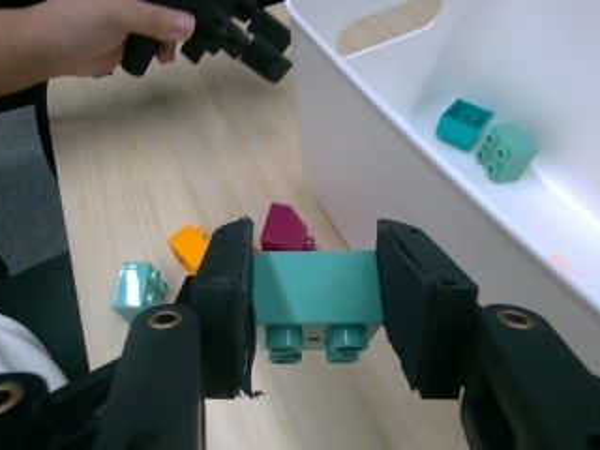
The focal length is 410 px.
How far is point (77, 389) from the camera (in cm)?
6.2
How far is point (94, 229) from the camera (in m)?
0.32
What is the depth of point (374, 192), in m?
0.20
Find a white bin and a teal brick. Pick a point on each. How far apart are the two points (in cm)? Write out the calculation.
White bin: at (559, 239), depth ≈ 27.8 cm
Teal brick: at (507, 154), depth ≈ 29.4 cm
Gap in the image plane ≈ 6.7 cm
Depth gap = 29.4 − 27.8 = 1.6 cm
Total distance = √(gap in the image plane² + depth gap²) = √(6.7² + 1.6²) = 6.9 cm
